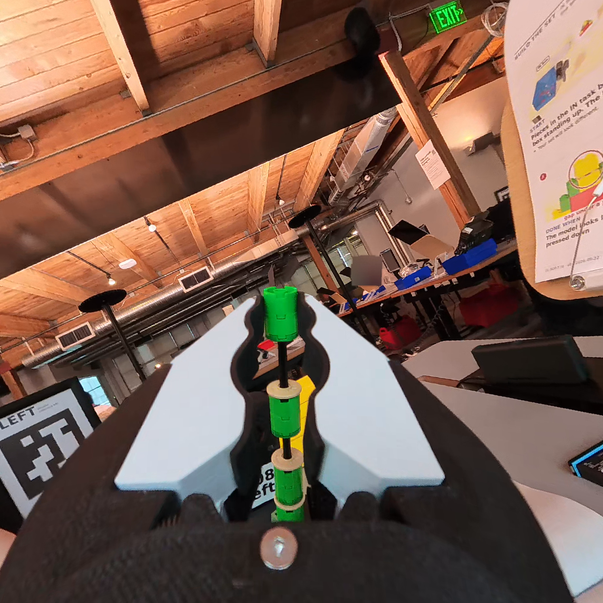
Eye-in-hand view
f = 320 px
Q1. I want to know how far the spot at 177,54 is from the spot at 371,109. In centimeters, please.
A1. Roughly 181.9 centimeters in a straight line.

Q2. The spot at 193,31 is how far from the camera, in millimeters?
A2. Maybe 2776 millimeters.

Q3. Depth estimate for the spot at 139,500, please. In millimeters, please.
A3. I'd estimate 56 millimeters.

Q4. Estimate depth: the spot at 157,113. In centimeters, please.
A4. The camera is 292.7 centimeters from the spot at 157,113.

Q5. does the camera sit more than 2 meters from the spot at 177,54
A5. yes

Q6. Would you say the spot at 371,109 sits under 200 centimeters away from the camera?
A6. no

